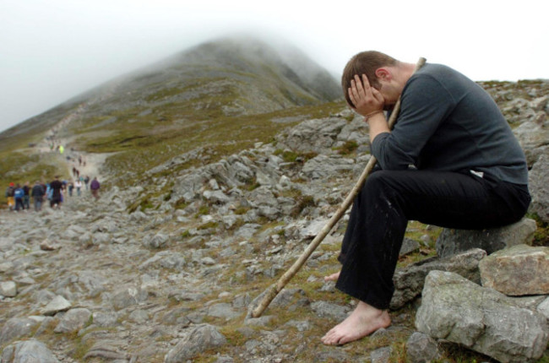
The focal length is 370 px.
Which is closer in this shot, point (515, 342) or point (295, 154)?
point (515, 342)

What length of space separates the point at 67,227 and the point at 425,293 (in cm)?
1791

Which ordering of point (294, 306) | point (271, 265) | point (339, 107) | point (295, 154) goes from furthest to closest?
point (339, 107)
point (295, 154)
point (271, 265)
point (294, 306)

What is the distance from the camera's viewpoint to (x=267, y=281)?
718 cm

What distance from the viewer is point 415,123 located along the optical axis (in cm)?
372

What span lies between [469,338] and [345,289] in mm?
1268

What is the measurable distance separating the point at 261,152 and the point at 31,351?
15.6 m

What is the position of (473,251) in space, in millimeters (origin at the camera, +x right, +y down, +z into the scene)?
(2143, 760, 4027)

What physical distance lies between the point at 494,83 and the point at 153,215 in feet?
106

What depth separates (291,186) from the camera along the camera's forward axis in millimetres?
13875

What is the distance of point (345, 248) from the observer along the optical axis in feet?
15.5

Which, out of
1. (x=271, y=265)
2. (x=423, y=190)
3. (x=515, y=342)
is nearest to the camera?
(x=515, y=342)

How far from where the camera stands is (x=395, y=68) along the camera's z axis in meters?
4.14

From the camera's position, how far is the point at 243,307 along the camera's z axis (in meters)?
6.00

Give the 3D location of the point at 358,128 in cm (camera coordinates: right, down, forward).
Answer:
(439, -276, 1955)

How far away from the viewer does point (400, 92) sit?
13.7 feet

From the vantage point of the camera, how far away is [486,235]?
4.38 metres

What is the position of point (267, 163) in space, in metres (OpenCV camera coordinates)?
(-0.34, -0.86, 17.64)

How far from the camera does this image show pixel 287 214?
11.5m

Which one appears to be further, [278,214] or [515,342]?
[278,214]

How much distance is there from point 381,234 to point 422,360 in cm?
117

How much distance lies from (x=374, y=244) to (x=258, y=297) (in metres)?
2.80

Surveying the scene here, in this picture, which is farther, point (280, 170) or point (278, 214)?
point (280, 170)
